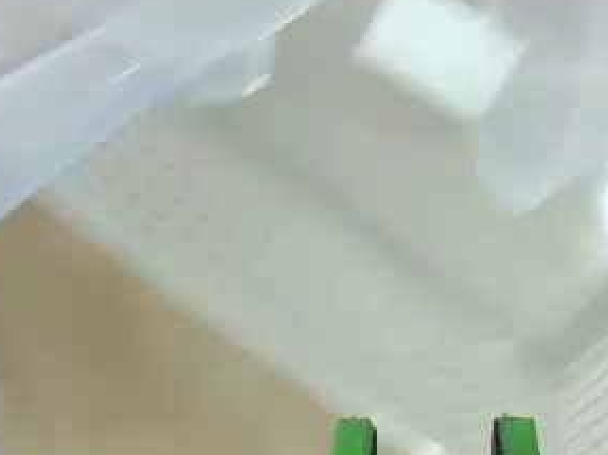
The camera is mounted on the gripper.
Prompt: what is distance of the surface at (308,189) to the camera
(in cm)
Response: About 31.9 centimetres.

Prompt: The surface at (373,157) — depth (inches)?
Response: About 11.9 inches.

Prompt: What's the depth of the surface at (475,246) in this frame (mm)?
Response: About 306 millimetres.

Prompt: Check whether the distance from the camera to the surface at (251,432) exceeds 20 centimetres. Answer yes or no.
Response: Yes.

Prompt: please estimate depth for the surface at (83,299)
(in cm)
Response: About 39.8 centimetres.

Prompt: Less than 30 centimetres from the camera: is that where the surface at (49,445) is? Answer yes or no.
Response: No.

